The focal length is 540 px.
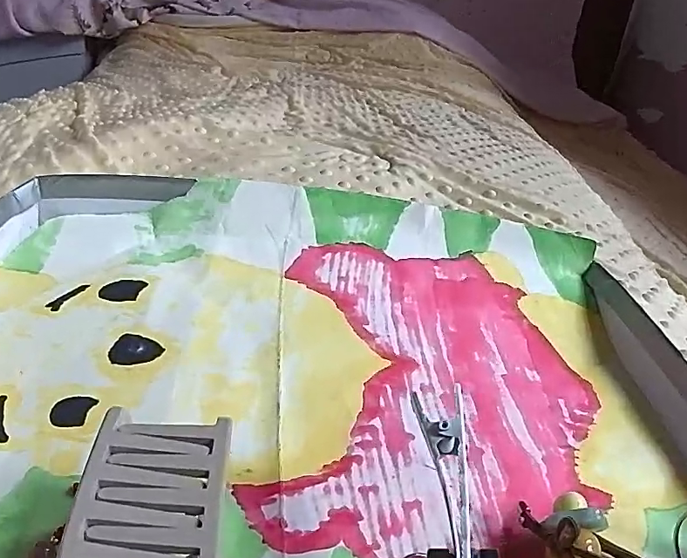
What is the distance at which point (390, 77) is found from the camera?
0.921 meters

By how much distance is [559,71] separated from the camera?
1.462 m

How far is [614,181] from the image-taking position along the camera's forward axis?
0.932m

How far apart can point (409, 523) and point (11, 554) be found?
0.122 meters

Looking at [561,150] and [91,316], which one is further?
[561,150]

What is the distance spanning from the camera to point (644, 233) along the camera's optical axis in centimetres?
69.7

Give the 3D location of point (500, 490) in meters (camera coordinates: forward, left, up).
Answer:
(0.167, -0.053, -0.072)

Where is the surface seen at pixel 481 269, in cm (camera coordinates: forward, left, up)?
(29.4, -7.6, 0.6)

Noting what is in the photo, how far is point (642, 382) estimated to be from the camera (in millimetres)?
242

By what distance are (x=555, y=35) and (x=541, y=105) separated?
392 mm

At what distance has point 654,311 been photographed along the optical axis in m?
0.323

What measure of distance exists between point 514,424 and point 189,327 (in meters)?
0.140

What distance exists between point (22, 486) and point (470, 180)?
0.432 m

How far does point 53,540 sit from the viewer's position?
12.0cm

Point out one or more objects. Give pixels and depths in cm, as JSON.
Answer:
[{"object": "grey tray", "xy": [669, 362], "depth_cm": 23.0}, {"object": "silver hair clip", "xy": [446, 466], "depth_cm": 17.3}]

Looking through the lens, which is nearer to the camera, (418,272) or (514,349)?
(514,349)

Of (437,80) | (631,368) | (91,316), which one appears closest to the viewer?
(91,316)

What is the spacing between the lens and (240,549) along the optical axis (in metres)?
0.133
